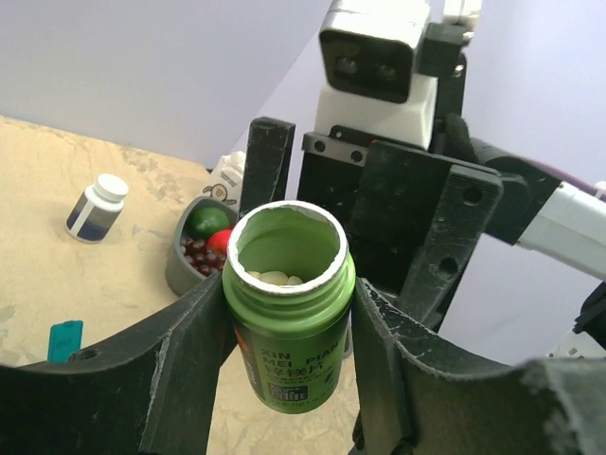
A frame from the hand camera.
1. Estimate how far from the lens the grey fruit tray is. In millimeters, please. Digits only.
505
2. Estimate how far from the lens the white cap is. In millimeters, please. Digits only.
472
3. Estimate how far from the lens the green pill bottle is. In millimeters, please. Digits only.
115
